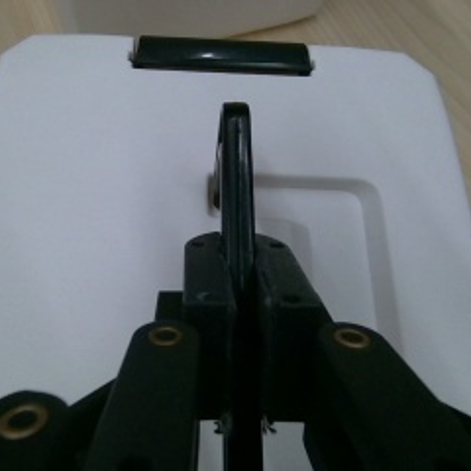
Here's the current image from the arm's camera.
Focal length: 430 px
The object referred to as the black latch at 220,52 is roughly 6.9 cm long.
The scene depth at the black latch at 220,52 is 16.3 cm.
